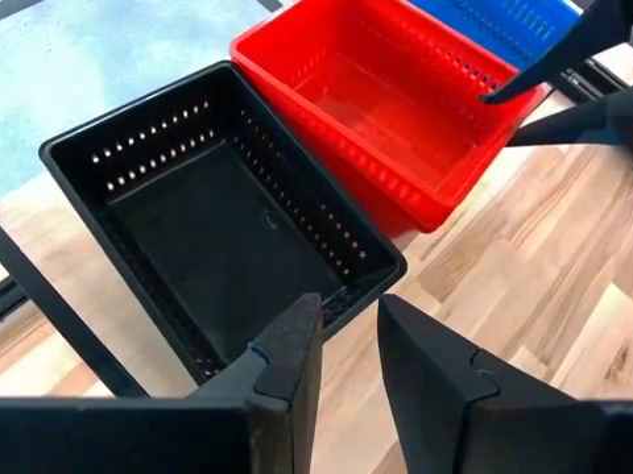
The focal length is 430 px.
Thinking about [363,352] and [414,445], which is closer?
[414,445]

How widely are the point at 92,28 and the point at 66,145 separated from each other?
5.474 feet

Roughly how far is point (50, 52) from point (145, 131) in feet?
5.26

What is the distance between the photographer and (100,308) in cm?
24.2

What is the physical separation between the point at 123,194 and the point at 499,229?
1.333 feet

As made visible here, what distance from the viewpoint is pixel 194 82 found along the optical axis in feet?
0.78

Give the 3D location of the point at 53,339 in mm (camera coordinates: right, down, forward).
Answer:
(-227, 88, 365)

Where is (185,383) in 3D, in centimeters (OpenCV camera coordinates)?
(-7.2, 8.1, 23.4)

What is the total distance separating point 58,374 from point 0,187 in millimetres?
1189

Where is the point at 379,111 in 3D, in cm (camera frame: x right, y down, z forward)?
(4.7, -9.5, 32.4)

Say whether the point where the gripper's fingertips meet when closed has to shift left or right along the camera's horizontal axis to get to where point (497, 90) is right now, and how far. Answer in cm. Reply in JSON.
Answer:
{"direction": "right", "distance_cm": 10.5}

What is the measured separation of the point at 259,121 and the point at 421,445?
0.21 m

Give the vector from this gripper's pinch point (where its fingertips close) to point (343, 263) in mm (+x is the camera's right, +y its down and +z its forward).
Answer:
(5, -4, 141)

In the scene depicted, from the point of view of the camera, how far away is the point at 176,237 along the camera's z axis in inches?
9.88

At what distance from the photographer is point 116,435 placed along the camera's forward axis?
0.03 metres

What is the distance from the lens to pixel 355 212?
8.78 inches

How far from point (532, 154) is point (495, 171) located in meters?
0.07

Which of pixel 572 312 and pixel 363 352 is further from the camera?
pixel 572 312

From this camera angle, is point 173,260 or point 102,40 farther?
point 102,40

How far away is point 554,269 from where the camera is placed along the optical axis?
0.49 meters

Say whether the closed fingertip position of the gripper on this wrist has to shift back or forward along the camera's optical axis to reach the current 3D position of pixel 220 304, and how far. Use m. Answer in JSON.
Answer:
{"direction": "forward", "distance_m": 0.133}

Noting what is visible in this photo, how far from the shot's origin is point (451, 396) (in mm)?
63

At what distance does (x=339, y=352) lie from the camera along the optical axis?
406 millimetres

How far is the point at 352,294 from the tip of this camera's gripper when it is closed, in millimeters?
122

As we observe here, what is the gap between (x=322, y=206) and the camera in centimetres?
24.1

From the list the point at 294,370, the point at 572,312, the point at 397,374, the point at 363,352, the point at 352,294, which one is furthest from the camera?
the point at 572,312

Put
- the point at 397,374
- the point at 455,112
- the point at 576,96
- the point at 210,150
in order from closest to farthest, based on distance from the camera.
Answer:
the point at 397,374 → the point at 210,150 → the point at 455,112 → the point at 576,96
